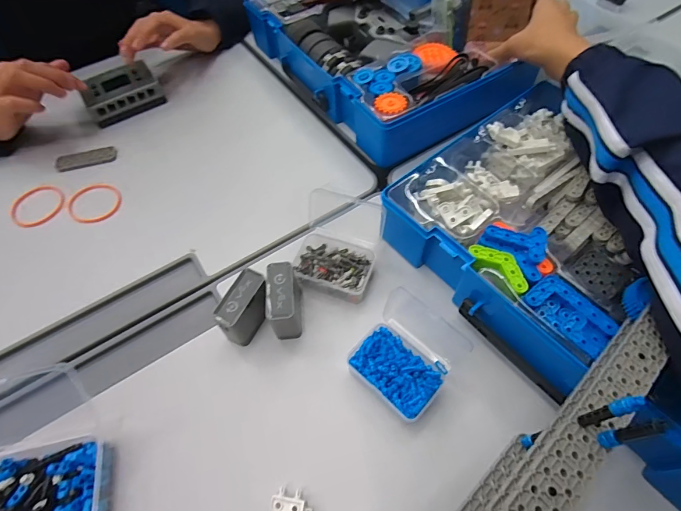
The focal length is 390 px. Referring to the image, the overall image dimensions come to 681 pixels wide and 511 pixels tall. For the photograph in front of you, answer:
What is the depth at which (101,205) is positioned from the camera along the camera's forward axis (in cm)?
46.1

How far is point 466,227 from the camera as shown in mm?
343

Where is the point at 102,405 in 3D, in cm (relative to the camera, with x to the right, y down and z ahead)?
(-19.3, 12.1, 31.2)

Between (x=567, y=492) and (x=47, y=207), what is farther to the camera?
(x=47, y=207)

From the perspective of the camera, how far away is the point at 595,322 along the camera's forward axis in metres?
0.296

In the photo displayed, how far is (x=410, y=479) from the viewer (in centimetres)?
30.0

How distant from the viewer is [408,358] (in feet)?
1.068

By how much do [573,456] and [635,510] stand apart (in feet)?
0.475

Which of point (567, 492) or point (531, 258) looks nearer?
point (567, 492)

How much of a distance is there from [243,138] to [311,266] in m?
0.262

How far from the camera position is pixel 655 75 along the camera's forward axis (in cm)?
32.2

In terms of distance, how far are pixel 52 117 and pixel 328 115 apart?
0.395m

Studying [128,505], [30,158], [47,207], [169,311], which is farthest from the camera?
[30,158]

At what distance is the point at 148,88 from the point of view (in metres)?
0.539

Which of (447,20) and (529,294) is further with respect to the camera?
(447,20)

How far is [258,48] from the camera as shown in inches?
24.39

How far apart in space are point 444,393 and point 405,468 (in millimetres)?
66

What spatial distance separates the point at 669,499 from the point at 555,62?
1.272ft

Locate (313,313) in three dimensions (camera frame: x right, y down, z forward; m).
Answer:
(-0.026, 0.057, 0.376)

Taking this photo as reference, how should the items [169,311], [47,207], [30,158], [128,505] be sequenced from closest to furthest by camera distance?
[128,505], [169,311], [47,207], [30,158]

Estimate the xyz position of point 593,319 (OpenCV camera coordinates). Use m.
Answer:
(0.194, 0.049, 0.297)

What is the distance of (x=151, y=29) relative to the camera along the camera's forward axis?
51.0 centimetres

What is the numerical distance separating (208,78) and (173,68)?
6.0 cm
